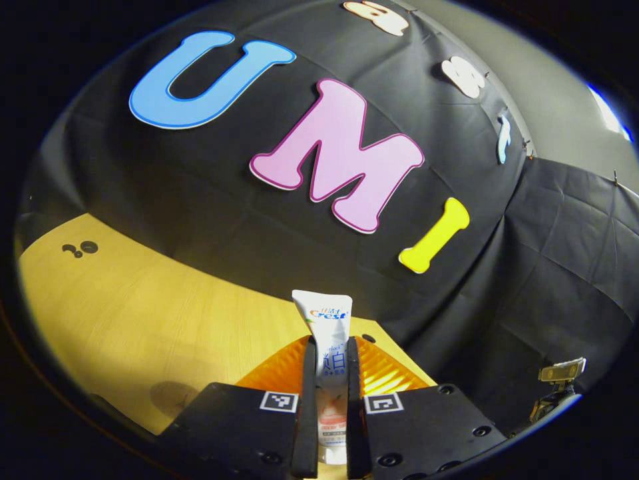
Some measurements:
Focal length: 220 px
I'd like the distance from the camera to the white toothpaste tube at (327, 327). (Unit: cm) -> 12.7 cm
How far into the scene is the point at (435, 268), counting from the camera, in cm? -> 67.9 cm
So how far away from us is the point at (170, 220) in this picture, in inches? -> 16.2 in
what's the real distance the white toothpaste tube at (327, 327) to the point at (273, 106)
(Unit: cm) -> 44.0 cm
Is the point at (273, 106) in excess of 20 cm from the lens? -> Yes
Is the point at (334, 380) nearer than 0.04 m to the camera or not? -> No
